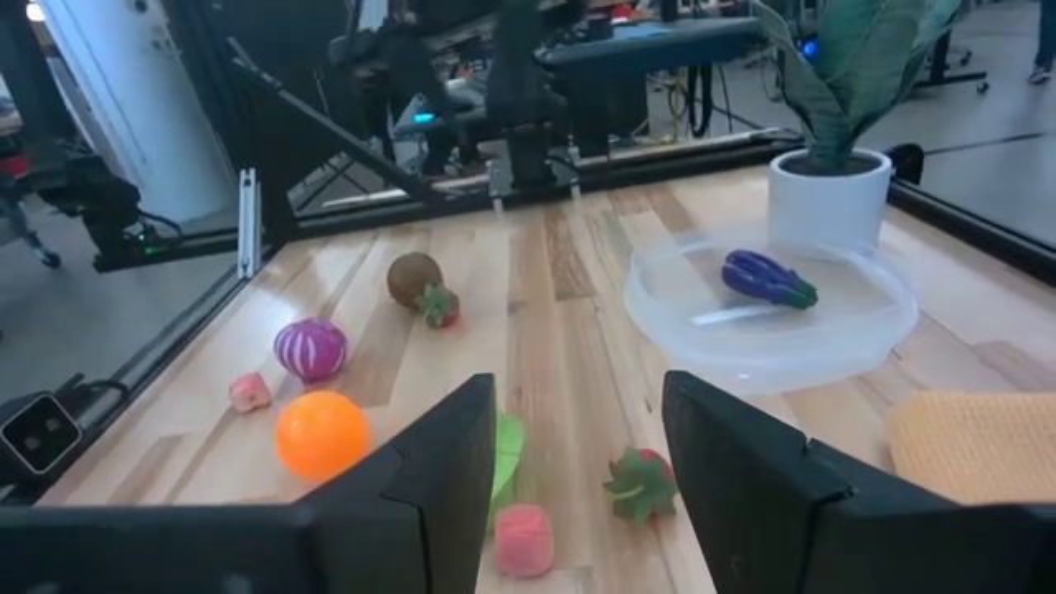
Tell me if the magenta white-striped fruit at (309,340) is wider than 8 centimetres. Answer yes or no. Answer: no
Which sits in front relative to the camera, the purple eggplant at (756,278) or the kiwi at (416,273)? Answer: purple eggplant
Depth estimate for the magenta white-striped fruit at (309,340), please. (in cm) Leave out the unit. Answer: 40.8
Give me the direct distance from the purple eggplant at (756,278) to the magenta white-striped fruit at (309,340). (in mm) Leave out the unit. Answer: 343
